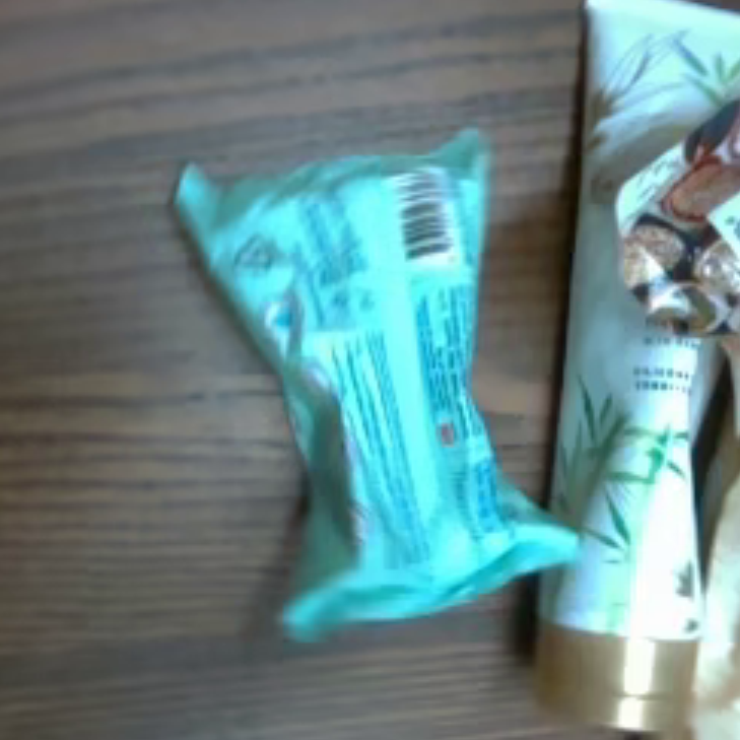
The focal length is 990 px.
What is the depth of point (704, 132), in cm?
26.0
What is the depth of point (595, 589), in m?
0.273
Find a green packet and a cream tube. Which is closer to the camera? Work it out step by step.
Green packet: pixel (339, 245), depth ≈ 25.1 cm
Cream tube: pixel (677, 53), depth ≈ 28.3 cm
Comparison: 25.1 < 28.3
Closer: green packet
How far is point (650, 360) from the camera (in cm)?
26.7
